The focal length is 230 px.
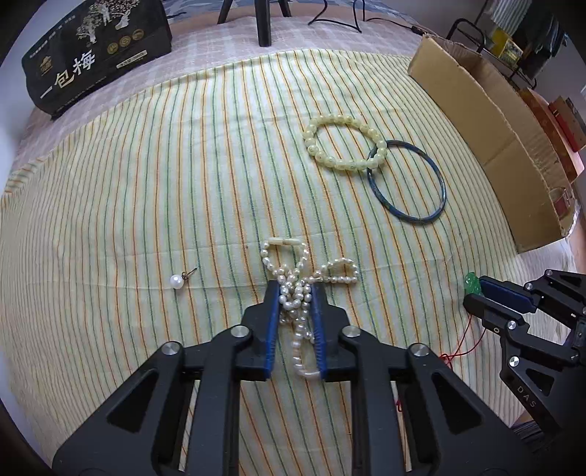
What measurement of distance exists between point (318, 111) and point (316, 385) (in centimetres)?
19.4

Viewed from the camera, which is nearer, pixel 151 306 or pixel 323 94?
pixel 151 306

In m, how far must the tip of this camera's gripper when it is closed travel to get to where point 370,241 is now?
0.055

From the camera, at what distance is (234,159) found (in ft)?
0.472

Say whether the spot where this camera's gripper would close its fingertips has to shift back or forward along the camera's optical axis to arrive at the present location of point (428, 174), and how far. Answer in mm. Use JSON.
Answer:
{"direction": "forward", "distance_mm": 23}

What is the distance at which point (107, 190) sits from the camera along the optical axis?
0.130 metres

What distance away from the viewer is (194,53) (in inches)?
7.64

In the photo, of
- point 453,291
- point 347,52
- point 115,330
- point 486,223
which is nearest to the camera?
point 115,330

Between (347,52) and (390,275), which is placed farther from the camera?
(347,52)

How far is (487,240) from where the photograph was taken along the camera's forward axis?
14.2cm

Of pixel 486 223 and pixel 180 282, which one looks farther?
pixel 486 223

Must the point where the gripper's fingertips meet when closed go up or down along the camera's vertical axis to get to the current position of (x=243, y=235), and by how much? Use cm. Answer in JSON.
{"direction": "up", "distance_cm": 3.2}

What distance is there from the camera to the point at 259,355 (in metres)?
0.067

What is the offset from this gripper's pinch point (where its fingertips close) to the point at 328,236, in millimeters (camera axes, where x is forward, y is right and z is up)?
(2, 21, 31)

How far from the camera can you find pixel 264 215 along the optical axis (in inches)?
5.25

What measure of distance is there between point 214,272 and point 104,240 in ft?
0.297

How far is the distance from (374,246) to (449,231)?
0.068 meters

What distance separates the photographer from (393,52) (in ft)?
0.745

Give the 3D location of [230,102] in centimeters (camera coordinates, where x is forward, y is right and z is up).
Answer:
(16.1, -5.3, 10.7)

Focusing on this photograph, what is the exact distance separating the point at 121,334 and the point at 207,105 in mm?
185

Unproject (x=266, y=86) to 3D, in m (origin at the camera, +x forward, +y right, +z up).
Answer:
(0.170, -0.024, 0.128)

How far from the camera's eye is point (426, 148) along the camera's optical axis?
163mm

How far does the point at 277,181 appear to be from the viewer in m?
0.140

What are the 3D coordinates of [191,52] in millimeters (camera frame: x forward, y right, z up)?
(196, -129, 226)

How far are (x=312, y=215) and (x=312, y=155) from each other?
1.75 inches

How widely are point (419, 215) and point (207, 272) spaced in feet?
0.475

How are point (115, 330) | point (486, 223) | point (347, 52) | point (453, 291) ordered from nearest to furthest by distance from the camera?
point (115, 330), point (453, 291), point (486, 223), point (347, 52)
